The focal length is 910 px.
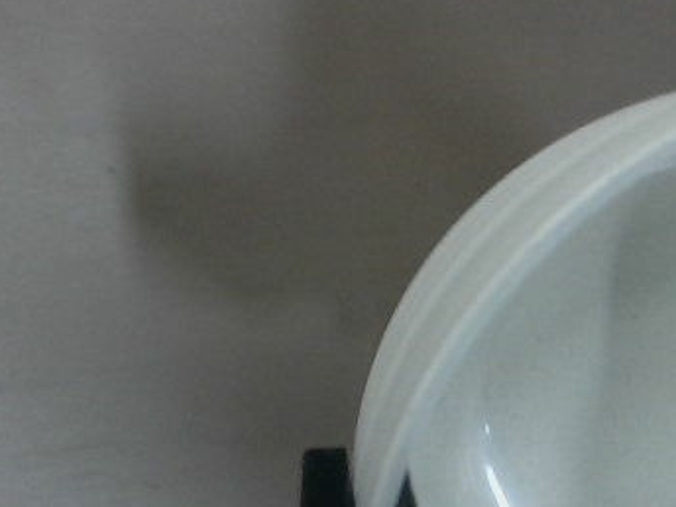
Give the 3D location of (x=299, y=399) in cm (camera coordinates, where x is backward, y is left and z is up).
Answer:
(-23.5, 1.0, -3.7)

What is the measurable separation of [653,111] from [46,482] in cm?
16.8

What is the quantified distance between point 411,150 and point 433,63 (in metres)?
0.021

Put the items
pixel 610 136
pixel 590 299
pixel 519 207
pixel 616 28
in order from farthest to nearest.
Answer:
1. pixel 616 28
2. pixel 590 299
3. pixel 610 136
4. pixel 519 207

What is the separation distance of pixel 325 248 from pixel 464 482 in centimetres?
6.3

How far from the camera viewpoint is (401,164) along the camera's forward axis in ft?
0.727

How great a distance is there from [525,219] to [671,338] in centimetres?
7.7

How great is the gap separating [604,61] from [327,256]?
0.082 meters

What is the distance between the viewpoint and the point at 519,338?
19.8 cm

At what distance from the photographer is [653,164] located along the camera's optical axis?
0.589ft

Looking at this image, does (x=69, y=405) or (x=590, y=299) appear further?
(x=69, y=405)

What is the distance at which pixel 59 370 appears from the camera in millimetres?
223

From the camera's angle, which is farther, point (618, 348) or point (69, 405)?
point (69, 405)

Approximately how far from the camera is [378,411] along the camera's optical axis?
148 millimetres

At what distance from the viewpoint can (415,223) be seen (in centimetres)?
22.6

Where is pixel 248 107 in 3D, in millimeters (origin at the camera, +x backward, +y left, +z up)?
(-212, 21, 34)

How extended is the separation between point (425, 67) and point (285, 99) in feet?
0.112

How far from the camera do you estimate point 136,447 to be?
232 mm

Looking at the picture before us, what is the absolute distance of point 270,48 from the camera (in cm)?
20.8

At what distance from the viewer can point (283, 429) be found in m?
0.237

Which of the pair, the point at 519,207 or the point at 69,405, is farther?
the point at 69,405

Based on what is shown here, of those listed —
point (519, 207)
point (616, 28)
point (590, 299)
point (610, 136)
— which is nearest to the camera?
point (519, 207)

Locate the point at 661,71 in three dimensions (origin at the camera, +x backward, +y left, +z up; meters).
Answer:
(-0.226, -0.079, 0.045)
